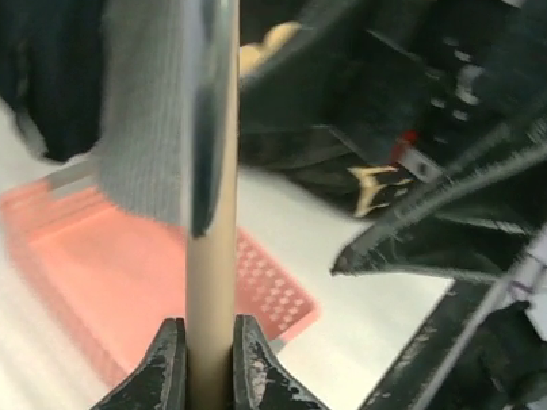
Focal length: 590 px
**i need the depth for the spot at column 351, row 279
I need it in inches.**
30.2 in

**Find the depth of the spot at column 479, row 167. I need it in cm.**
20.3 cm

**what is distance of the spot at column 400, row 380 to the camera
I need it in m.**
0.682 m

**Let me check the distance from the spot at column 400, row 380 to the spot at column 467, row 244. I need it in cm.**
49.5 cm

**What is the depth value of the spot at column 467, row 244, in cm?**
23.0 cm

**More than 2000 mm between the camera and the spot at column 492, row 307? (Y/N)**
N

